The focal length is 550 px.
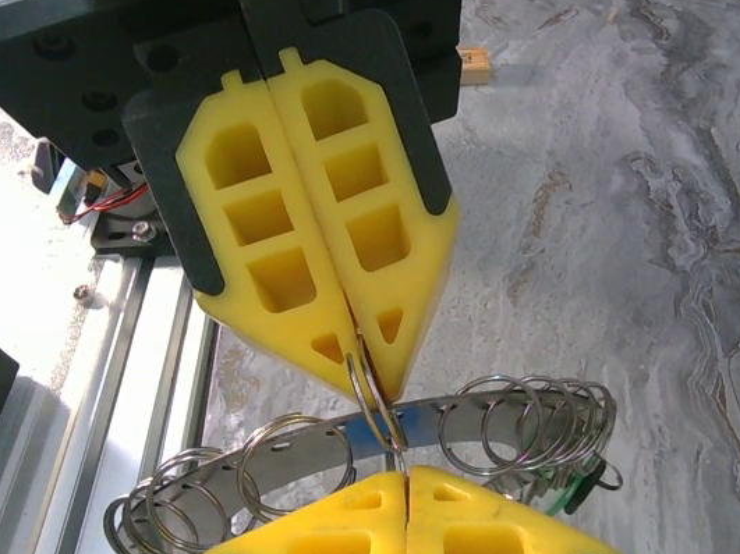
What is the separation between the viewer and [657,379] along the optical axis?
26.8cm

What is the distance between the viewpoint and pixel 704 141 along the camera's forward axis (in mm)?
372

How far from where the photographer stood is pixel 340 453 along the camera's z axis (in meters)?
0.13

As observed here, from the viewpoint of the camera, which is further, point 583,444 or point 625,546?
point 625,546

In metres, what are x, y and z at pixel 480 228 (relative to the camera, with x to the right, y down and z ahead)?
(0.069, -0.030, 0.338)

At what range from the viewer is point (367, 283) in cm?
10.1

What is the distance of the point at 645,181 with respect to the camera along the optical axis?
1.158 feet

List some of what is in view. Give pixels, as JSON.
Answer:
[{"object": "keyring", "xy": [461, 425]}]

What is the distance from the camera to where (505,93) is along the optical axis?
42.0 centimetres

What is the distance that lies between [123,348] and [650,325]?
290 millimetres

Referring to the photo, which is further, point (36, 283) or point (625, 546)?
point (36, 283)

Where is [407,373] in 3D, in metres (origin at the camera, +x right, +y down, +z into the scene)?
(0.007, 0.019, 0.105)

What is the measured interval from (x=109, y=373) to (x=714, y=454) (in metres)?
0.31

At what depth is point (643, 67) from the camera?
0.43 meters

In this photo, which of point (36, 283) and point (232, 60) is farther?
point (36, 283)

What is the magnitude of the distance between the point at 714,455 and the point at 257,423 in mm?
220

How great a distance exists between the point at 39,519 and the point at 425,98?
0.25 metres

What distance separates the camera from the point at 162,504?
0.13m
